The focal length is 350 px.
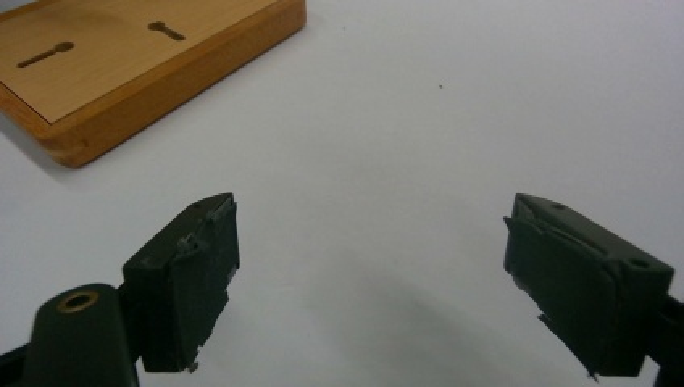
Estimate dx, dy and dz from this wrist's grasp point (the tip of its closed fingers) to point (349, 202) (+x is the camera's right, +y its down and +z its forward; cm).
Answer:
(-0.5, -0.2, 4.4)

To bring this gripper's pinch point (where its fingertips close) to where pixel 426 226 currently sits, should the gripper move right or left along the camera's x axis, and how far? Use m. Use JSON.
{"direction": "right", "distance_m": 0.027}

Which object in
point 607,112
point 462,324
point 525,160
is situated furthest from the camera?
point 607,112

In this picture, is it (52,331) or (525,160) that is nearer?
(52,331)

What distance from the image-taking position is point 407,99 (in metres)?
0.20

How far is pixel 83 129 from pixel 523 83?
23.4cm

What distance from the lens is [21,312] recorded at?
126 millimetres

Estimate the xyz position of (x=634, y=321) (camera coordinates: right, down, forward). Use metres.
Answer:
(0.052, 0.023, 0.062)

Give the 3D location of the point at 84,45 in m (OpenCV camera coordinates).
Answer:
(-0.137, -0.078, 0.185)

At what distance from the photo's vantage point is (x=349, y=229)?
0.485 ft

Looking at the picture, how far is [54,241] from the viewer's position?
0.467 ft

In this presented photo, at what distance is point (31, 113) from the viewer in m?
0.15

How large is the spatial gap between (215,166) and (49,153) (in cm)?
7.2

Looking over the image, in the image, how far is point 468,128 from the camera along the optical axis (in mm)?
186

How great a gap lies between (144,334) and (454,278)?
0.354 ft

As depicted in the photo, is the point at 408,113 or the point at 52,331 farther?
the point at 408,113

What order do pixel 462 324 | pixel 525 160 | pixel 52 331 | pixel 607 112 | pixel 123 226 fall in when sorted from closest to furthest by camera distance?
pixel 52 331 < pixel 462 324 < pixel 123 226 < pixel 525 160 < pixel 607 112

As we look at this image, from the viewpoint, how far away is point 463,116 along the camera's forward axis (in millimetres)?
191

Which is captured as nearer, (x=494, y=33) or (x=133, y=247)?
(x=133, y=247)

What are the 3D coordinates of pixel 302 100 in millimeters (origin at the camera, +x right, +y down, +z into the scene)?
(-22, -51, 195)

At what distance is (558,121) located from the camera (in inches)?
7.50

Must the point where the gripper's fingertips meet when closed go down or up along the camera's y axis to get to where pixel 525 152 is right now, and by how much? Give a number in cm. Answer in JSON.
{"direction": "up", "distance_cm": 2.7}

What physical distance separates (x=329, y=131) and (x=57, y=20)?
0.560 ft

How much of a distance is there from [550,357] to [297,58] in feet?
0.65

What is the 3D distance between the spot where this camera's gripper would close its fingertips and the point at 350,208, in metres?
0.04

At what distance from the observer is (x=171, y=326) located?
6.4 centimetres

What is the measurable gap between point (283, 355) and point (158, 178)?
0.10 metres
